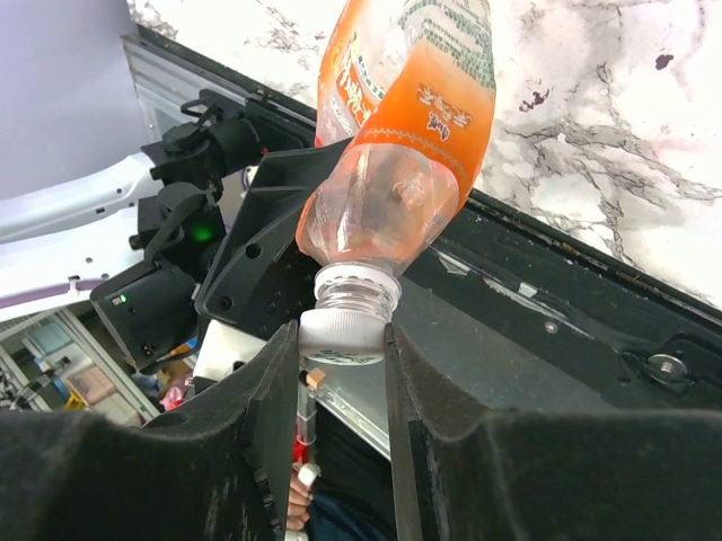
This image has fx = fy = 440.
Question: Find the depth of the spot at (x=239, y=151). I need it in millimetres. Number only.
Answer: 540

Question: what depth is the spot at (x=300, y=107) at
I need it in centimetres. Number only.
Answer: 49.6

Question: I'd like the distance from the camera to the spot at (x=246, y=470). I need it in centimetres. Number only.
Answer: 6.8

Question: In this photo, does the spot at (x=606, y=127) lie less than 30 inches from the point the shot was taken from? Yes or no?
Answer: Yes

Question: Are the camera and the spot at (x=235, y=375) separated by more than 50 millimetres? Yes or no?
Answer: Yes

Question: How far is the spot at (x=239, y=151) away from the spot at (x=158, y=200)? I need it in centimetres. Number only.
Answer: 19.6

